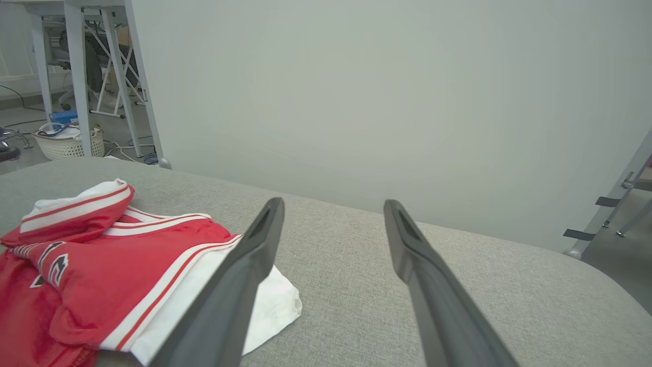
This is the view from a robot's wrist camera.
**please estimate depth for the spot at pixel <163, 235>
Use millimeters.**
284 millimeters, roughly.

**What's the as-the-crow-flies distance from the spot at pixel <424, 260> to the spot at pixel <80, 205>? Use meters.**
Roughly 0.365 meters.

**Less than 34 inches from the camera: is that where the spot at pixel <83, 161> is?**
Yes

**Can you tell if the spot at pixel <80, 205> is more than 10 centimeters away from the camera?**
Yes

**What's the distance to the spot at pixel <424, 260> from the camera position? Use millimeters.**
Roughly 75 millimeters from the viewpoint.

